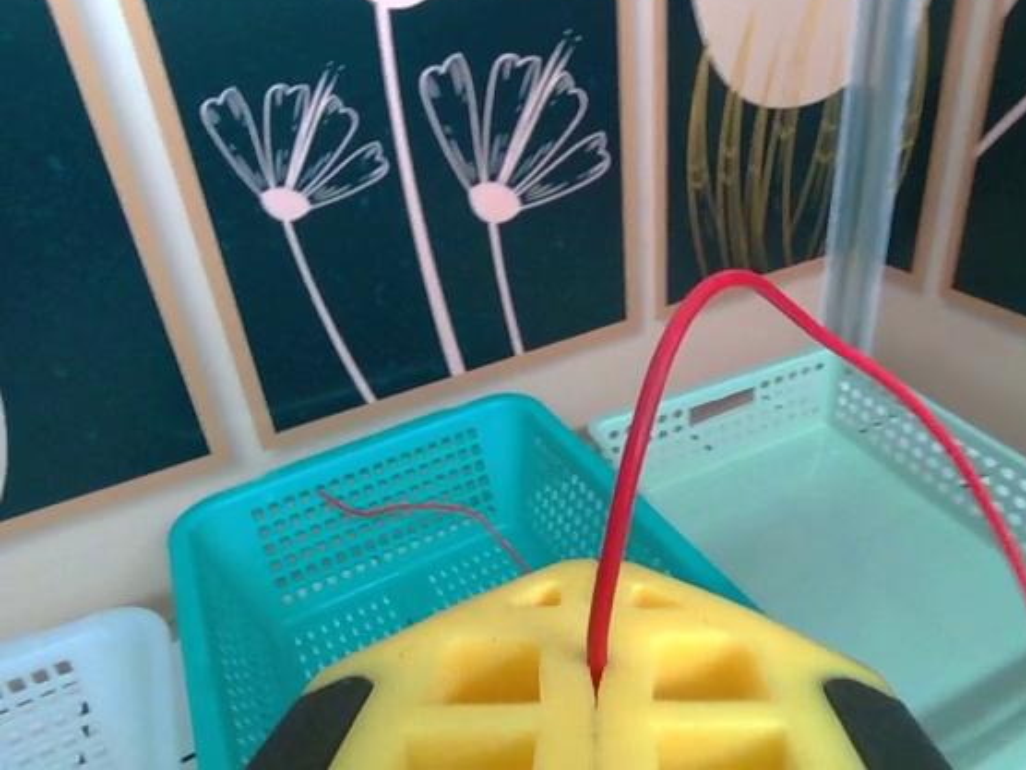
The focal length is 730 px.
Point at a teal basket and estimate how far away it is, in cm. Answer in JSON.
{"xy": [288, 584], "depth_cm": 50.8}
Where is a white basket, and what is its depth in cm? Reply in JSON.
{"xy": [87, 700], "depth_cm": 39.6}
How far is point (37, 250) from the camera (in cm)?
41.4
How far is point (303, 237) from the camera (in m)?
0.488
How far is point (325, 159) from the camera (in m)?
0.476
